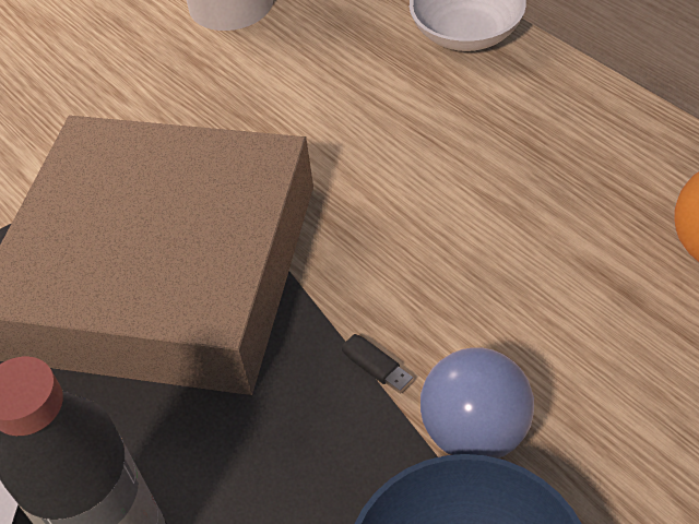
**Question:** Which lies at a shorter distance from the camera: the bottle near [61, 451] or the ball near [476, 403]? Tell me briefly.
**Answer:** The bottle, it seems.

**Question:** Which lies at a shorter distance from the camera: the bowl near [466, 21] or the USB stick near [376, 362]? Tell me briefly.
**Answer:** The USB stick, it seems.

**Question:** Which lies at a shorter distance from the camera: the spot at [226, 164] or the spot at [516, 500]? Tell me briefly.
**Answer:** The spot at [516, 500], it seems.

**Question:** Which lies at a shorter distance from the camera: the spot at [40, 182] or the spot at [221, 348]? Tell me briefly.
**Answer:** The spot at [221, 348], it seems.

